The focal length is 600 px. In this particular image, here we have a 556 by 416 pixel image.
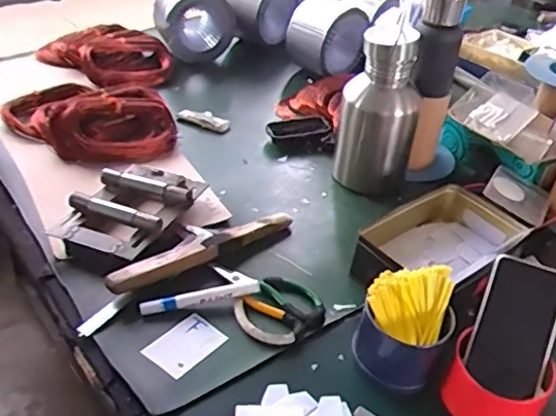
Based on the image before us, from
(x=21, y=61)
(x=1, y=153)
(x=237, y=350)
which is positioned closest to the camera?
(x=237, y=350)

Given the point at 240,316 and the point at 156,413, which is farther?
the point at 240,316

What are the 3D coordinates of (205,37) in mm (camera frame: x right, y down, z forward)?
(-157, -372, 1297)

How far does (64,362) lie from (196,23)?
95.8 cm

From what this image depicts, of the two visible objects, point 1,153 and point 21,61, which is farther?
point 21,61

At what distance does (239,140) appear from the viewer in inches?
42.71

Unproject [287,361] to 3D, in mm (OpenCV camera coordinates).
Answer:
(10, 174, 672)

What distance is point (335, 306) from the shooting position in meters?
0.739

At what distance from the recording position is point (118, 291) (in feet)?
2.332

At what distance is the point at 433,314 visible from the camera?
662 mm

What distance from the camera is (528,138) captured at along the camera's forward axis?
1.010m

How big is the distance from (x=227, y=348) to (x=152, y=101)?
531 millimetres

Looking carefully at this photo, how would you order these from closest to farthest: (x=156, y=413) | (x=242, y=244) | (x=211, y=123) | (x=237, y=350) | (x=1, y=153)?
(x=156, y=413) < (x=237, y=350) < (x=242, y=244) < (x=1, y=153) < (x=211, y=123)

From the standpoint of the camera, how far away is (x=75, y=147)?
3.042 feet

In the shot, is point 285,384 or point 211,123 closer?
point 285,384

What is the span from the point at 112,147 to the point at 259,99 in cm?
34.9

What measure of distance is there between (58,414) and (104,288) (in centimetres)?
90.9

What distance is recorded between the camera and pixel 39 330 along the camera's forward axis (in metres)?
1.698

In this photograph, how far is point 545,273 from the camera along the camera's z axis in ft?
2.121

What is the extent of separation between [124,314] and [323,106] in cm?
60.9

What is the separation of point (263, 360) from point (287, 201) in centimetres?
31.7

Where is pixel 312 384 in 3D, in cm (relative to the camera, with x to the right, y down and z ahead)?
(3.8, 19.6, 65.9)

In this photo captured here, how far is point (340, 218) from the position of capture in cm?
90.9
